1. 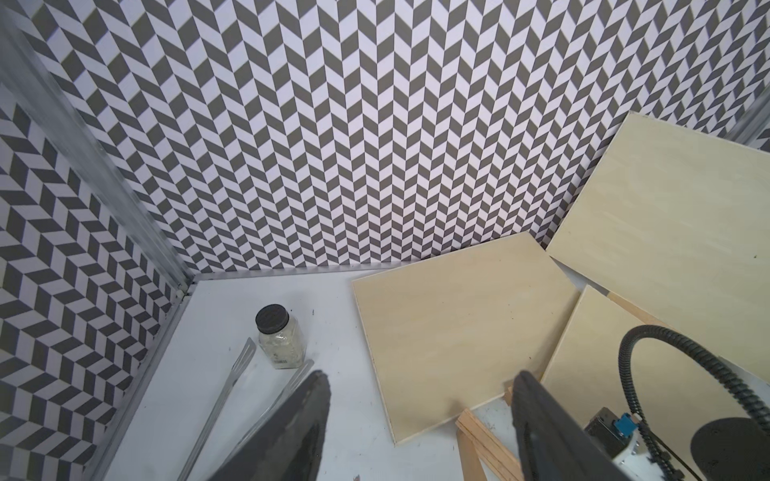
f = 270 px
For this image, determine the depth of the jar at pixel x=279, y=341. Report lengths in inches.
16.4 inches.

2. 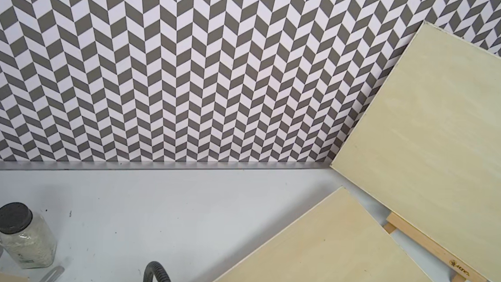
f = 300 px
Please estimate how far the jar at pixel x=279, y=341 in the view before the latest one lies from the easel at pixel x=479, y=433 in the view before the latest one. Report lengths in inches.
It's about 12.5 inches.

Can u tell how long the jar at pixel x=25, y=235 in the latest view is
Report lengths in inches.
Estimated 4.9 inches.

